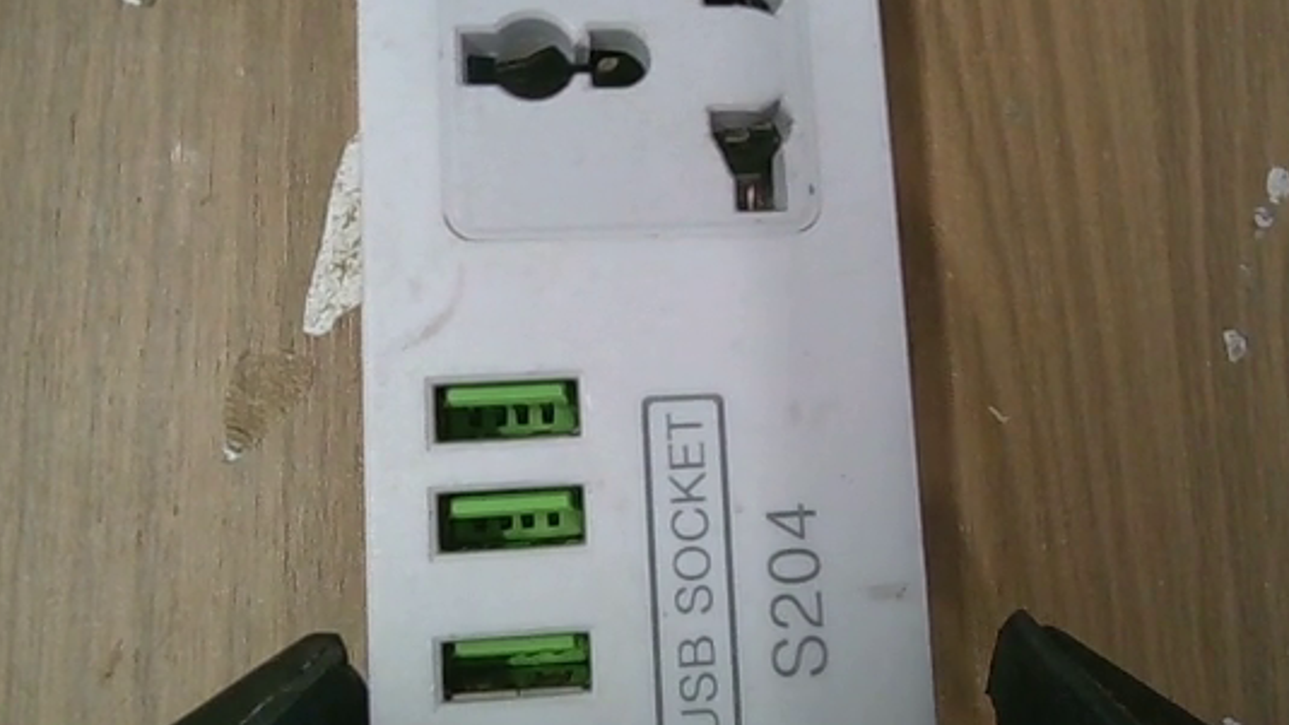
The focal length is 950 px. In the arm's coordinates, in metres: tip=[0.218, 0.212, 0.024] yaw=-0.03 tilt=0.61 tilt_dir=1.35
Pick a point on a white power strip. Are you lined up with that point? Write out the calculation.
White power strip: at (651, 656)
Going straight down, the gripper lands at: (683, 684)
Error right in the image ≈ -0.004 m
Error up in the image ≈ 0.006 m
Image right, in the arm's axes = (cos(yaw), sin(yaw)) = (cos(-0.03), sin(-0.03)) = (1.000, -0.030)
Image up, in the arm's axes = (-sin(yaw), cos(yaw)) = (0.030, 1.000)
Move = error right × image right + error up × image up = -0.004 × (1.000, -0.030) + 0.006 × (0.030, 1.000) = (-0.004, 0.006) m
Target = tip + move = (0.218, 0.212) + (-0.004, 0.006) = (0.214, 0.218) m
Length of the move = √((-0.004)² + 0.006²) = 0.007 m
Lined up (within 0.02 m)? 0.007 < 0.02, so yes
